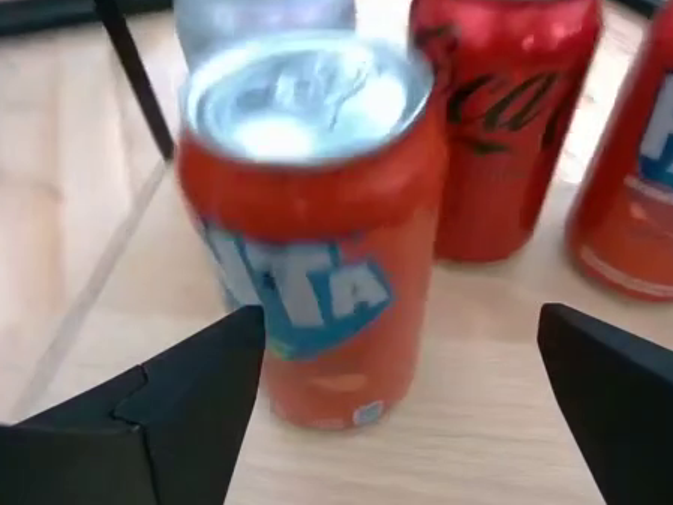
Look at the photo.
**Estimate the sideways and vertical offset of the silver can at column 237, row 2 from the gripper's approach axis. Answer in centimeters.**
It's 5.0 cm to the left and 7.2 cm up.

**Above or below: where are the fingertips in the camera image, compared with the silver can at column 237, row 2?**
The fingertips appear below the silver can at column 237, row 2 in the camera image.

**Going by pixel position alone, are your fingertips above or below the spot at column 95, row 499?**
In the picture, the fingertips are above the spot at column 95, row 499.

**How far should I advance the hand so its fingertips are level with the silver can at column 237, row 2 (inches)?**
About 2.9 in.

